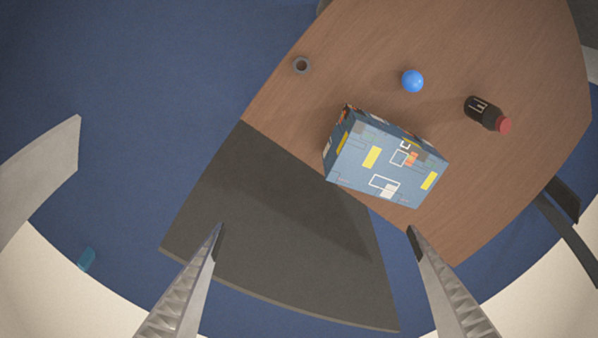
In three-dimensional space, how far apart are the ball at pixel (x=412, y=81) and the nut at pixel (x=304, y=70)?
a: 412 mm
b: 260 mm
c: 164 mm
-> c: 164 mm
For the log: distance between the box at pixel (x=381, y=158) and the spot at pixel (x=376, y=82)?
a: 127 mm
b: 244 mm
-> a: 127 mm
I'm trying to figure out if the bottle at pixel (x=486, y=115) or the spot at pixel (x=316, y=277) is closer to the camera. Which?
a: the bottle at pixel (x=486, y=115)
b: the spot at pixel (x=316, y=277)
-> a: the bottle at pixel (x=486, y=115)
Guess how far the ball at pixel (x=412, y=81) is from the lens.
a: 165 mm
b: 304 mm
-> b: 304 mm
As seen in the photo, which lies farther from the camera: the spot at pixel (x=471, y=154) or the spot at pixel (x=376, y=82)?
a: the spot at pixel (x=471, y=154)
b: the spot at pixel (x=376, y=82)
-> a: the spot at pixel (x=471, y=154)
